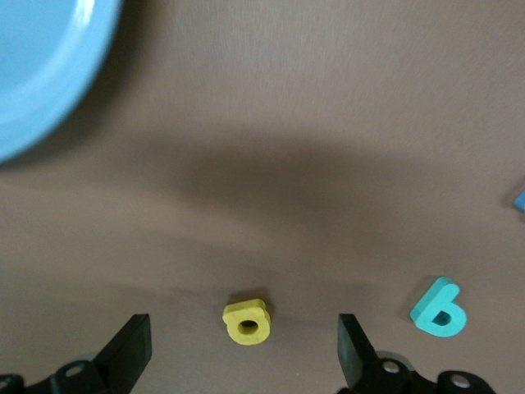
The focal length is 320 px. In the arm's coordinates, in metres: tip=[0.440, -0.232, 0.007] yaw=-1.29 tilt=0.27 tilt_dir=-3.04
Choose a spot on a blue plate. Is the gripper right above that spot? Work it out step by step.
Blue plate: at (53, 41)
Going straight down, the gripper lands at: (246, 309)
Offset right in the image: about -0.074 m
Offset up in the image: about 0.133 m
Image right, in the arm's axes = (cos(yaw), sin(yaw)) = (cos(-1.29), sin(-1.29)) = (0.277, -0.961)
Image up, in the arm's axes = (-sin(yaw), cos(yaw)) = (0.961, 0.277)
Move = offset right * image right + offset up * image up = -0.074 * (0.277, -0.961) + 0.133 * (0.961, 0.277) = (0.107, 0.108) m
Goal = tip + move = (0.440, -0.232) + (0.107, 0.108) = (0.547, -0.124) m
Length of the move = sqrt(0.107^2 + 0.108^2) = 0.152 m
Lined up (within 0.02 m)? 0.152 >= 0.02, so no
